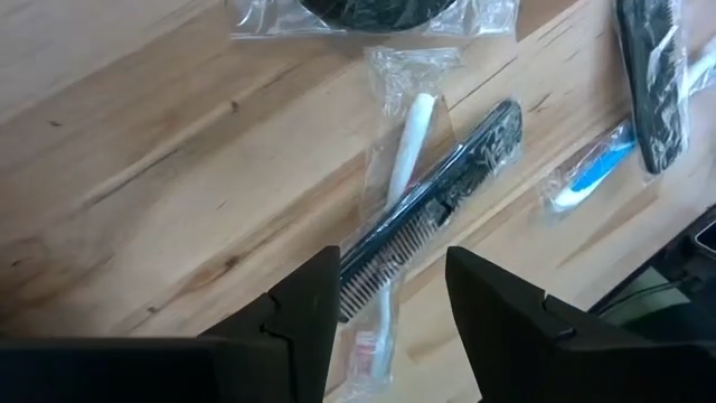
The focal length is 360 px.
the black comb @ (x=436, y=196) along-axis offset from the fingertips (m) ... 0.05
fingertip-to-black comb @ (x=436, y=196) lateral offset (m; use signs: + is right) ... +0.02
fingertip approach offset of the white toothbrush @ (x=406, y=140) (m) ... 0.05
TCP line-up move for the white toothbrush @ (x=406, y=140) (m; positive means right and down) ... [+0.01, -0.03]
